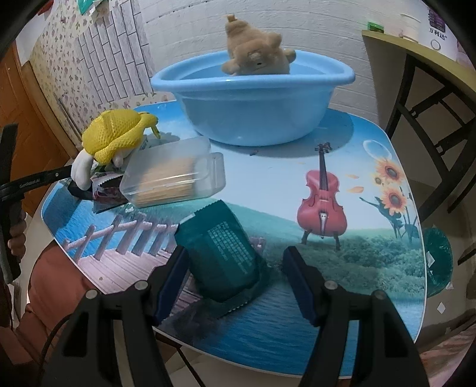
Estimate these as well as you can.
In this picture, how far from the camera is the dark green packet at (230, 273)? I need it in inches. 4.6 in
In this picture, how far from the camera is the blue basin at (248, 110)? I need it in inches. 5.8 in
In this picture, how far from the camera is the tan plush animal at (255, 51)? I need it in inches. 3.6 in
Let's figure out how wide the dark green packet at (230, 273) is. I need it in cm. 4.7 cm
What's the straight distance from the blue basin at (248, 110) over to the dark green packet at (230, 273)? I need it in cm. 13.2 cm
